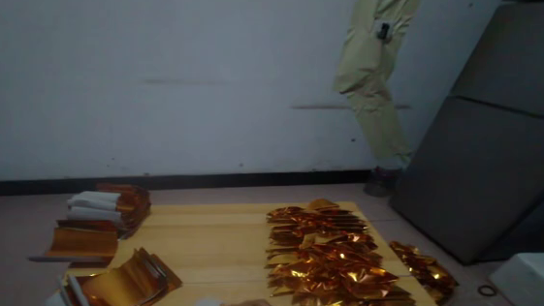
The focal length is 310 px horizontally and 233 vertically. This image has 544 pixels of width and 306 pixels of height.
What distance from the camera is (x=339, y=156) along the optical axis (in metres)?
1.938

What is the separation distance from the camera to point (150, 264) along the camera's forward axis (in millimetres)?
431

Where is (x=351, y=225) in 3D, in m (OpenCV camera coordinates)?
(0.169, 0.198, 0.638)

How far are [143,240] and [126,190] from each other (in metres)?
0.142

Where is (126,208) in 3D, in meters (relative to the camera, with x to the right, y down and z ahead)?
(-0.294, 0.140, 0.580)

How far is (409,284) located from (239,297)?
28.1cm

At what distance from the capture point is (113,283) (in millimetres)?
395

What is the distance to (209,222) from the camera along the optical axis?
62.9 centimetres

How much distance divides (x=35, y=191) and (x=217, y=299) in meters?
1.812

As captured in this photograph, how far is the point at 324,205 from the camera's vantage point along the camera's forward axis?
2.356ft

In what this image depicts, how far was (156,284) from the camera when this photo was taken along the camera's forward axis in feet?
1.309

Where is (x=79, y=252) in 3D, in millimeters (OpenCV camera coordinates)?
(-355, 233, 490)

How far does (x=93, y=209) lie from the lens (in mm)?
527

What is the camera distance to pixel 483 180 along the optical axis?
123.8 centimetres

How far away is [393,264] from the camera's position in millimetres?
521
